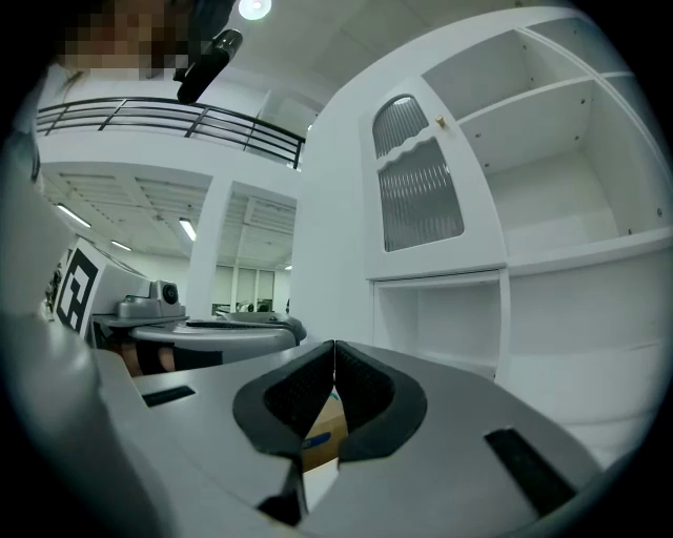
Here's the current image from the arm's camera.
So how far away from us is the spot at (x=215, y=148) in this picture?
48.3 in
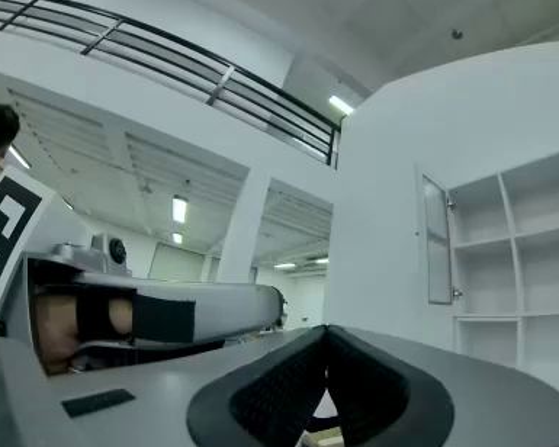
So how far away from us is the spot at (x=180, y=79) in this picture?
79.8 in
